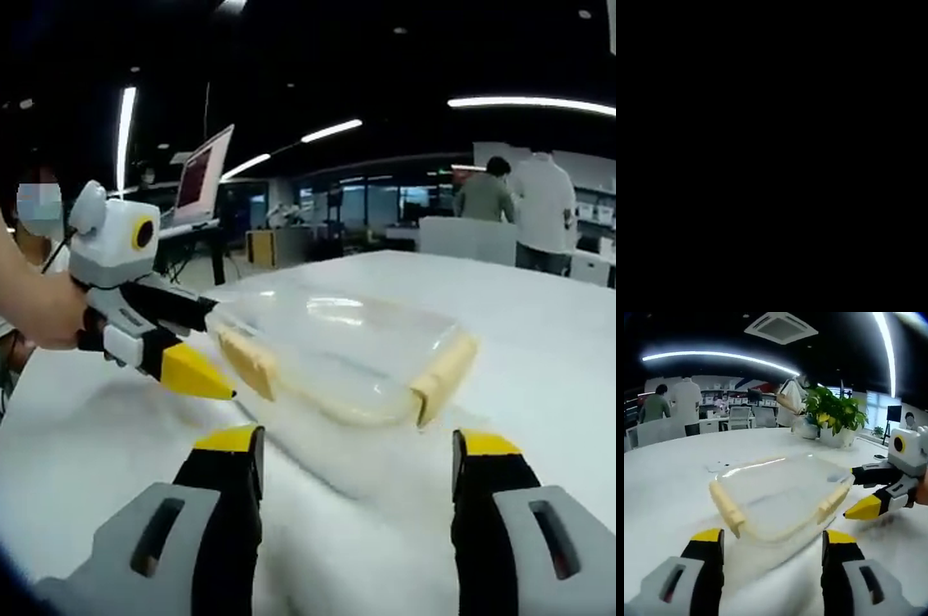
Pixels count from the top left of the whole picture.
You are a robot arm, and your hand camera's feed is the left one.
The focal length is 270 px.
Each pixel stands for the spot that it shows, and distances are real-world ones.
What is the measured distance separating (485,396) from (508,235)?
3.766ft

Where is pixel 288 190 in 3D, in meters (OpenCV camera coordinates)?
(-0.480, -2.468, 5.383)

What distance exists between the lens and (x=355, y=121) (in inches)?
144.53

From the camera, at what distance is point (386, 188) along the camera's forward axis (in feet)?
15.40

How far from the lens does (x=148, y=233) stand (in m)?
0.19

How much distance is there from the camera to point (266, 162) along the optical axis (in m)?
5.30

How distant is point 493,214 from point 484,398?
238.7 centimetres

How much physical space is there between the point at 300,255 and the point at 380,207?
1814 millimetres

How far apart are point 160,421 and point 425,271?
647 millimetres

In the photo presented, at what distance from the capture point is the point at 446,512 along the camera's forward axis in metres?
0.09

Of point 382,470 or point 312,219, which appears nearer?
point 382,470

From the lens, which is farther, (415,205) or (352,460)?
(415,205)

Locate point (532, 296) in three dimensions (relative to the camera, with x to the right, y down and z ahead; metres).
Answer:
(0.432, -0.024, 0.396)

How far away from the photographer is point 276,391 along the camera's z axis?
0.12 meters

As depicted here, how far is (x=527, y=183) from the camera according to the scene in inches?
56.80

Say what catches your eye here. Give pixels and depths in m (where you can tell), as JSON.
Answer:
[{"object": "laptop", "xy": [205, 174], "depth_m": 0.624}, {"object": "container", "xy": [340, 340]}]

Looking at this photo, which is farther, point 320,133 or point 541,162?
point 320,133

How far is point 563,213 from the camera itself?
4.278 feet
